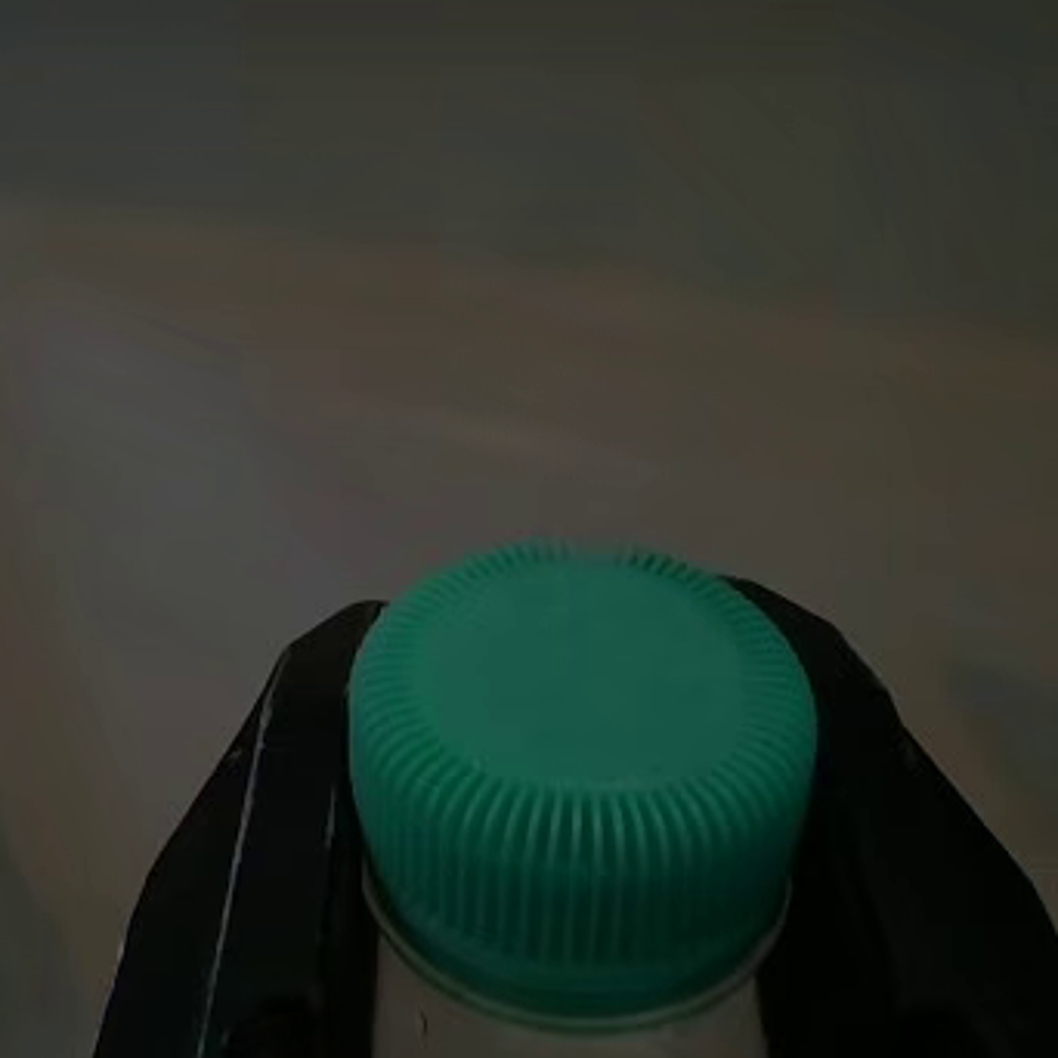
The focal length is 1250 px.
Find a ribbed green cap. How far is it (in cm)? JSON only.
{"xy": [580, 722], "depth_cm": 6.9}
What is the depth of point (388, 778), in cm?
6.8
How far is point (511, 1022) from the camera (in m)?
0.07
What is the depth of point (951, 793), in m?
0.07
